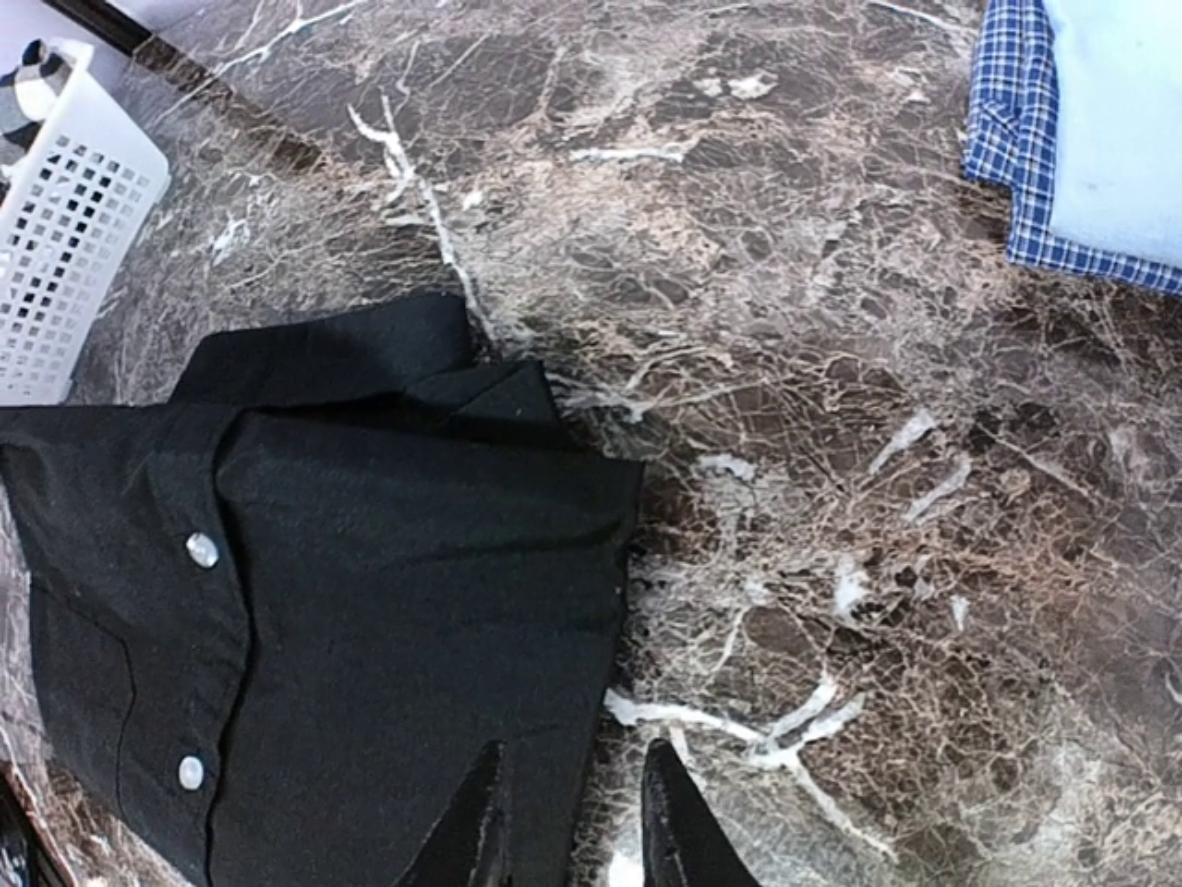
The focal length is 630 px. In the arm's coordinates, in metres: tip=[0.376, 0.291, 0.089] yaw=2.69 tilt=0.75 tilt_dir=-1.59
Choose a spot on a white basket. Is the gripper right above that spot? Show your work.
White basket: pixel (93, 176)
Spot straight below the gripper: (681, 691)
Gap right in the picture ≈ -0.312 m
Gap up in the picture ≈ 0.247 m
Picture right, in the arm's axes = (cos(yaw), sin(yaw)) = (cos(2.69), sin(2.69)) = (-0.900, 0.436)
Picture up, in the arm's axes = (-sin(yaw), cos(yaw)) = (-0.436, -0.900)
Move = gap right × picture right + gap up × picture up = -0.312 × (-0.900, 0.436) + 0.247 × (-0.436, -0.900) = (0.173, -0.358) m
Goal = tip + move = (0.376, 0.291) + (0.173, -0.358) = (0.549, -0.067) m
Length of the move = √(0.173² + (-0.358)²) = 0.398 m
Lined up (within 0.02 m)? 0.398 ≥ 0.02, so no
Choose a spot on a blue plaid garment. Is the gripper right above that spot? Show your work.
Blue plaid garment: pixel (1016, 87)
Spot straight below the gripper: (681, 691)
Gap right in the picture ≈ 0.119 m
Gap up in the picture ≈ 0.159 m
Picture right, in the arm's axes = (cos(yaw), sin(yaw)) = (cos(2.69), sin(2.69)) = (-0.900, 0.436)
Picture up, in the arm's axes = (-sin(yaw), cos(yaw)) = (-0.436, -0.900)
Move = gap right × picture right + gap up × picture up = 0.119 × (-0.900, 0.436) + 0.159 × (-0.436, -0.900) = (-0.176, -0.091) m
Goal = tip + move = (0.376, 0.291) + (-0.176, -0.091) = (0.200, 0.200) m
Length of the move = √((-0.176)² + (-0.091)²) = 0.198 m
Lined up (within 0.02 m)? 0.198 ≥ 0.02, so no
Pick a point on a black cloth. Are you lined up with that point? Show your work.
Black cloth: pixel (409, 608)
Spot straight below the gripper: (681, 691)
Gap right in the picture ≈ -0.073 m
Gap up in the picture ≈ 0.022 m
Picture right, in the arm's axes = (cos(yaw), sin(yaw)) = (cos(2.69), sin(2.69)) = (-0.900, 0.436)
Picture up, in the arm's axes = (-sin(yaw), cos(yaw)) = (-0.436, -0.900)
Move = gap right × picture right + gap up × picture up = -0.073 × (-0.900, 0.436) + 0.022 × (-0.436, -0.900) = (0.056, -0.052) m
Goal = tip + move = (0.376, 0.291) + (0.056, -0.052) = (0.432, 0.239) m
Length of the move = √(0.056² + (-0.052)²) = 0.076 m
Lined up (within 0.02 m)? 0.076 ≥ 0.02, so no
